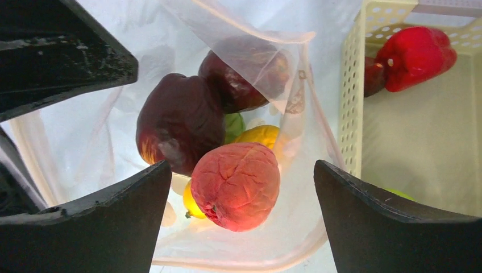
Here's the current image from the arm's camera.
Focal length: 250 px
Slicing the image top to bottom at a point between the red wrinkled fruit seen at (236, 184) and the red pepper seen at (415, 54), would the red pepper seen at (415, 54) be in the right or left half?
Answer: right
Imagine showing someone this image flipped left-to-right; which object would they see farther left, the red wrinkled fruit seen at (236, 184) or the red pepper seen at (415, 54)?
Answer: the red pepper
Does reaching the red wrinkled fruit seen at (236, 184) with the camera take a longer move than reaching the red pepper seen at (415, 54)?
Answer: no
Suppose both were swapped for identical balls at the same spots. Which ball would appear larger, the red pepper seen at (415, 54) or the red wrinkled fruit seen at (236, 184)?
Answer: the red wrinkled fruit
